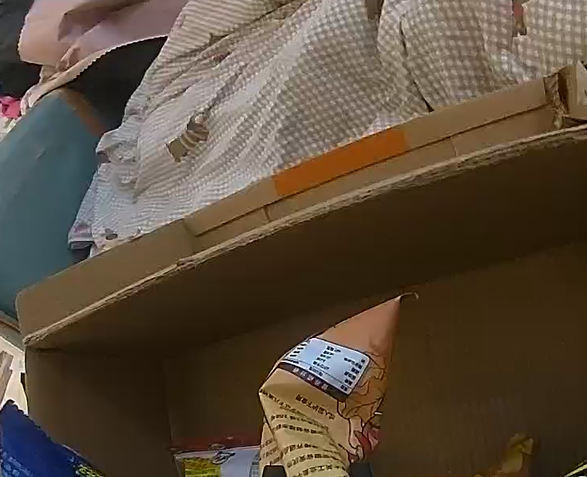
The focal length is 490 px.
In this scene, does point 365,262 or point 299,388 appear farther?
point 365,262

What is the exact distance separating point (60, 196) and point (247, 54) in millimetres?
351

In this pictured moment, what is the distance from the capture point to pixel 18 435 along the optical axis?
15.4cm

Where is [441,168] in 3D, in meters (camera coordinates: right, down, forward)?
(0.041, -0.021, 0.135)

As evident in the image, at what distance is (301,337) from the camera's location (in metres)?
0.26

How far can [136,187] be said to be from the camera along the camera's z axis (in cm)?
67.1

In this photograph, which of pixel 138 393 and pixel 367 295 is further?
pixel 138 393

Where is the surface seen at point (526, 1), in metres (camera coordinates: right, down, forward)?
(0.154, -0.174, 0.287)

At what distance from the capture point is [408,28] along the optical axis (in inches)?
14.37

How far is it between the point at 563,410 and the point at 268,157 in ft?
1.20

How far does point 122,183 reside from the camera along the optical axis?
705 mm

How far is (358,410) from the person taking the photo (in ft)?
0.40

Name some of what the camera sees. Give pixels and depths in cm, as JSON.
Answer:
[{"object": "blue bag", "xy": [57, 471], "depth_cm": 15.8}]

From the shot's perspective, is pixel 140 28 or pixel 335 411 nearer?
pixel 335 411

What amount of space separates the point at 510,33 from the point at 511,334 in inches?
8.81

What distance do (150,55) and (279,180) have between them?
0.62 m

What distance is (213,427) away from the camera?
0.27 m

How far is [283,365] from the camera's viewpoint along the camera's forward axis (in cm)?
13.1
